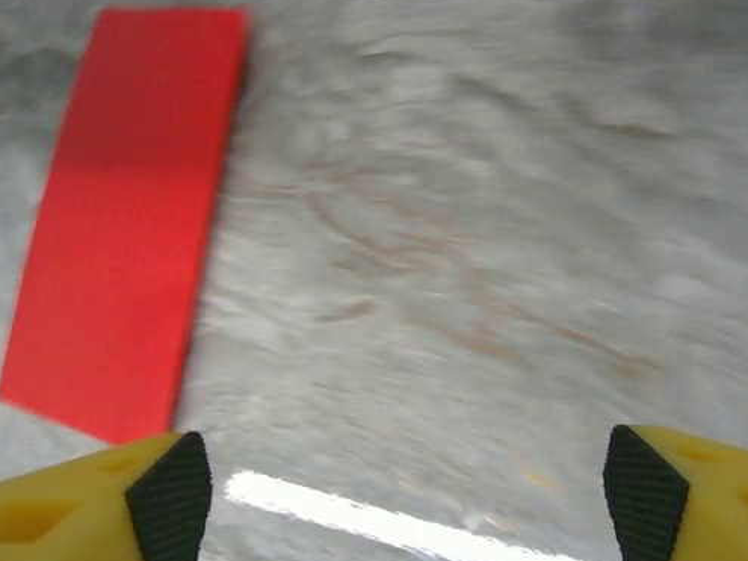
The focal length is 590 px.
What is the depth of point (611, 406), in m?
0.196
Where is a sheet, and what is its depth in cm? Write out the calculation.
Location: (127, 216)
Edges: (81, 430), (163, 9)
Apparent span = √((163 − 81)² + (430 − 9)²) = 429 px
Physical span ≈ 19.1 cm
Depth = focal length × physical span / apparent span = 590 × 19.1 / 429 = 26.3 cm
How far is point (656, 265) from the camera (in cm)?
19.5
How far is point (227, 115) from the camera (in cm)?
25.1
